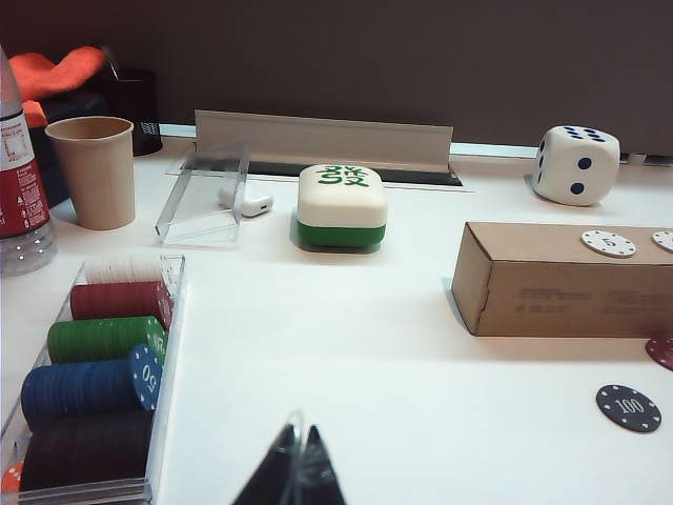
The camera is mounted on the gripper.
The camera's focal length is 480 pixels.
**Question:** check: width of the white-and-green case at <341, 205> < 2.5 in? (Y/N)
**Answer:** N

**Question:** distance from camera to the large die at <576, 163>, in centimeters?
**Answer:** Around 58.1 cm.

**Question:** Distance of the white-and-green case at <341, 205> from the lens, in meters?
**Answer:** 0.436 m.

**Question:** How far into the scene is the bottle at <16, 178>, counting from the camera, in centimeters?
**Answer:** The bottle at <16, 178> sits about 36.0 cm away.

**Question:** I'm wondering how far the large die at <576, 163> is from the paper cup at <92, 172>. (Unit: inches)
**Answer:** Around 20.9 in, point to point.

